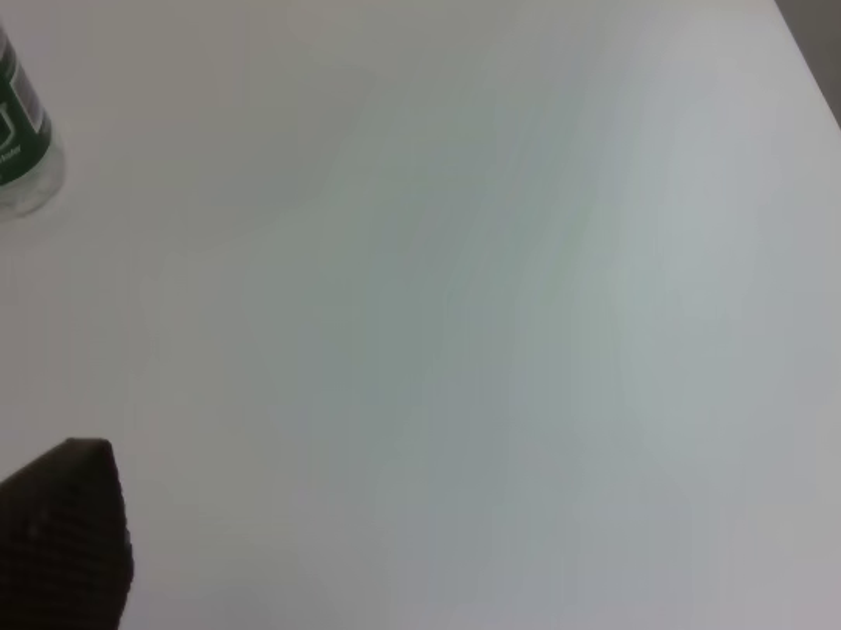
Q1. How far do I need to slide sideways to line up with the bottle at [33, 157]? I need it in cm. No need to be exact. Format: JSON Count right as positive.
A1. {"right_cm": -19}

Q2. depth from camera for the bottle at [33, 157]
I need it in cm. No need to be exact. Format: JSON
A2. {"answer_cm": 41}

